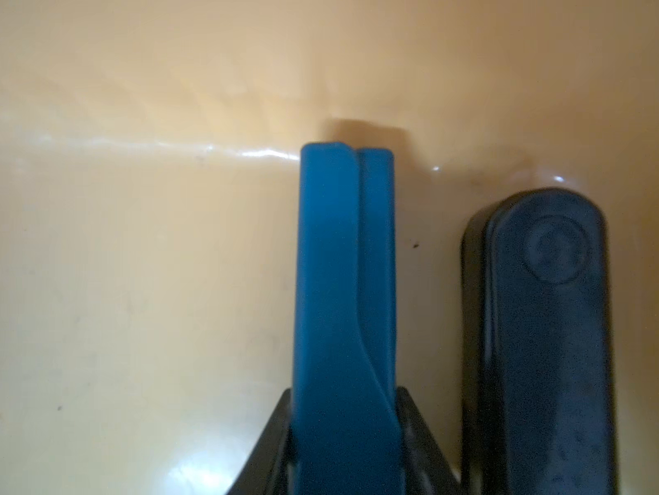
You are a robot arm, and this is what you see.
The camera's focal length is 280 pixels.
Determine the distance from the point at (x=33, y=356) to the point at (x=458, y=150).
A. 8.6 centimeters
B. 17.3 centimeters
B
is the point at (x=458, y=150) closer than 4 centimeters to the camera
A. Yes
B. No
B
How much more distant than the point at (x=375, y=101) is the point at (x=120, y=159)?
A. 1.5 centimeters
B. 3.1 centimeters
B
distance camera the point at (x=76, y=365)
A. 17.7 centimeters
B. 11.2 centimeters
B
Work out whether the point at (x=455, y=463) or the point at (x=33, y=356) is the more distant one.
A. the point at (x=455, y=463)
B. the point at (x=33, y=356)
B
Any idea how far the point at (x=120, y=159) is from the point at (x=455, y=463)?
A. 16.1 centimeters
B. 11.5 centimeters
A
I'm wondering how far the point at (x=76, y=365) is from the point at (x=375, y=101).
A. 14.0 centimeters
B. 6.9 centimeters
A
